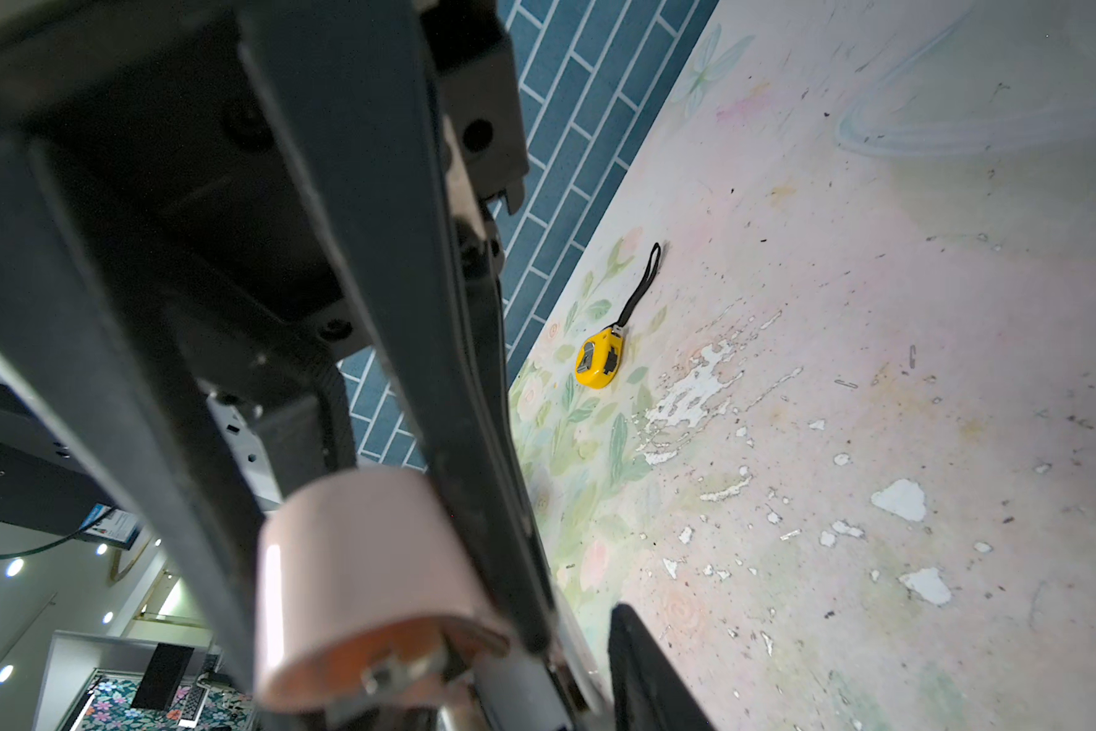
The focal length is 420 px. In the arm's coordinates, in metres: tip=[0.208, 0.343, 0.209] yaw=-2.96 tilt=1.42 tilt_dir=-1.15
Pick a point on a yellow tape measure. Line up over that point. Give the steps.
Yellow tape measure: pixel (598, 362)
Where the gripper would land: (933, 725)
Offset right in the picture ≈ -0.106 m
Offset up in the picture ≈ 0.303 m
Picture right, in the arm's axes = (cos(yaw), sin(yaw)) = (cos(-2.96), sin(-2.96)) = (-0.984, -0.181)
Picture up, in the arm's axes = (-sin(yaw), cos(yaw)) = (0.181, -0.984)
Move = offset right × picture right + offset up × picture up = -0.106 × (-0.984, -0.181) + 0.303 × (0.181, -0.984) = (0.159, -0.279) m
Goal = tip + move = (0.208, 0.343) + (0.159, -0.279) = (0.367, 0.064) m
Distance to move = √(0.159² + (-0.279)²) = 0.321 m
Already lined up (within 0.02 m)? 0.321 ≥ 0.02, so no
